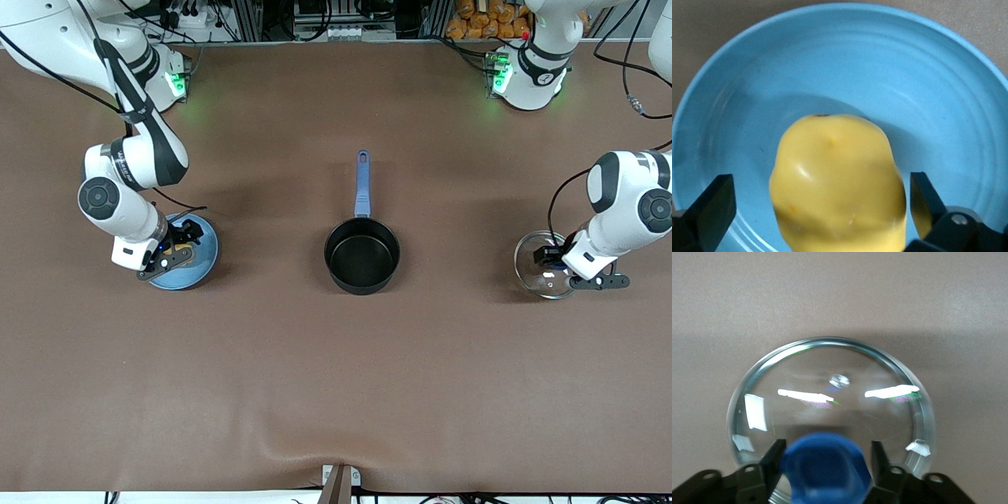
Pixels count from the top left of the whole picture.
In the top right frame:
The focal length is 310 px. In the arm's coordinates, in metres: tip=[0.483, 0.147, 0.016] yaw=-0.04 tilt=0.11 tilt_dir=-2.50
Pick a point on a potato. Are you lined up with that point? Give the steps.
Potato: pixel (837, 200)
Spot straight below the gripper: (823, 197)
Gap right in the picture ≈ 0.011 m
Gap up in the picture ≈ 0.017 m
Picture right, in the arm's axes = (cos(yaw), sin(yaw)) = (cos(-0.04), sin(-0.04)) = (0.999, -0.040)
Picture up, in the arm's axes = (-sin(yaw), cos(yaw)) = (0.040, 0.999)
Move = gap right × picture right + gap up × picture up = 0.011 × (0.999, -0.040) + 0.017 × (0.040, 0.999) = (0.012, 0.017) m
New position = tip + move = (0.483, 0.147) + (0.012, 0.017) = (0.495, 0.164) m
Length of the move = √(0.012² + 0.017²) = 0.021 m
Lined up (within 0.02 m)? 0.021 ≥ 0.02, so no
